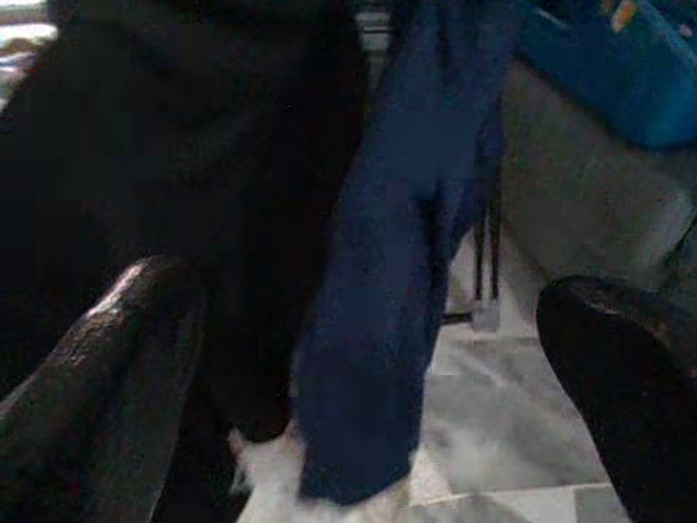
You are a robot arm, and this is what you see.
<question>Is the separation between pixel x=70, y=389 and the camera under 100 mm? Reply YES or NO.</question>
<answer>YES</answer>
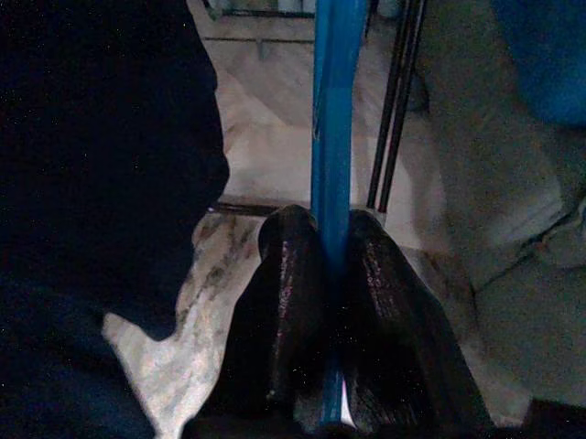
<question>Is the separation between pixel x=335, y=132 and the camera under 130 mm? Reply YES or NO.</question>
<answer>YES</answer>
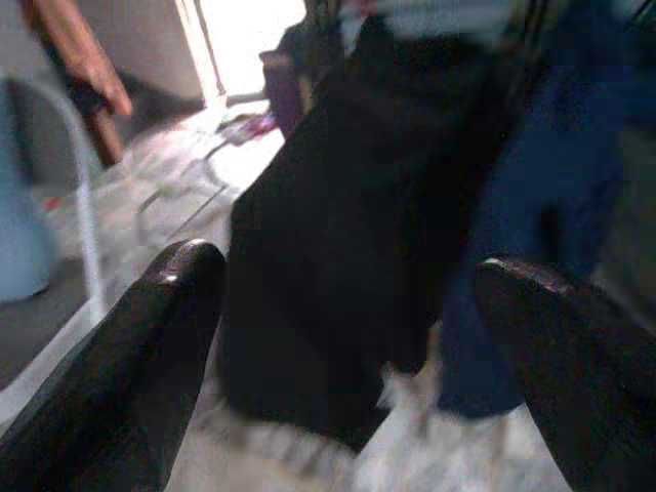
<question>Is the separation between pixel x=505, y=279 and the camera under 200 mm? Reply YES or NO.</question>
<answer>YES</answer>
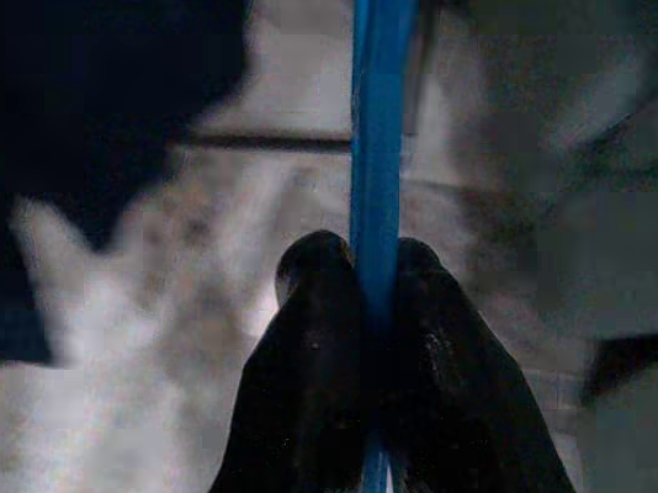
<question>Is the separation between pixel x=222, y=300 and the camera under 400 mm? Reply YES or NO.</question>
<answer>NO</answer>
